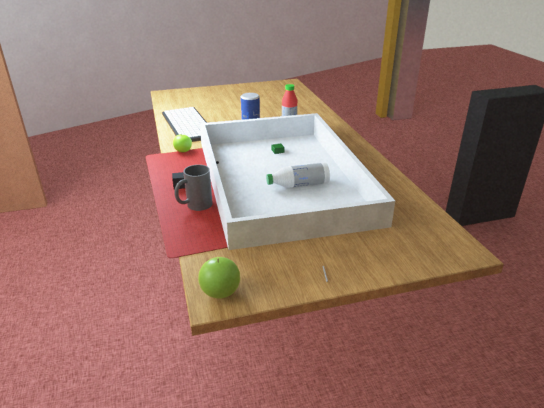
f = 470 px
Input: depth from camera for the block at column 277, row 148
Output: 148cm.
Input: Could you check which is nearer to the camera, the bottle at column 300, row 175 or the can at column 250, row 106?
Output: The bottle.
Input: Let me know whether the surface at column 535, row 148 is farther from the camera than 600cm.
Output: No.
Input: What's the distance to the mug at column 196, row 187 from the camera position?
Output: 117cm.
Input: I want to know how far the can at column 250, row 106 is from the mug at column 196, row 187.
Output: 54cm.
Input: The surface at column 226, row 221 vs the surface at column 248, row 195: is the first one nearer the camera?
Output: Yes.
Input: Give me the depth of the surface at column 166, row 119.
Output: 173cm.
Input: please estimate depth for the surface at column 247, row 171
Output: 139cm.
